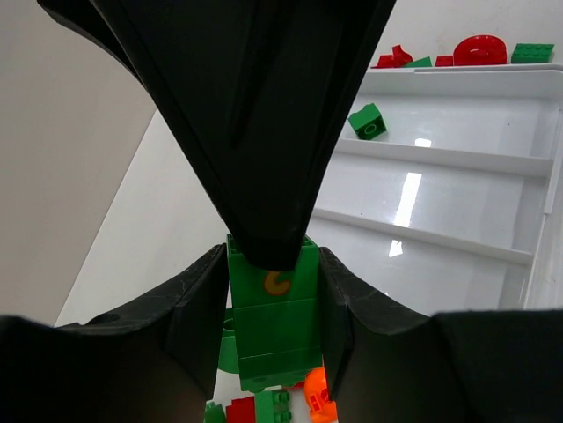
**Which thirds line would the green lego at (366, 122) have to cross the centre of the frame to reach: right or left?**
Left

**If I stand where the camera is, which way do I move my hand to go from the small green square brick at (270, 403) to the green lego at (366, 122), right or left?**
Right

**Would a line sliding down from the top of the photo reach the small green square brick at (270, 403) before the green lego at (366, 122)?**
No

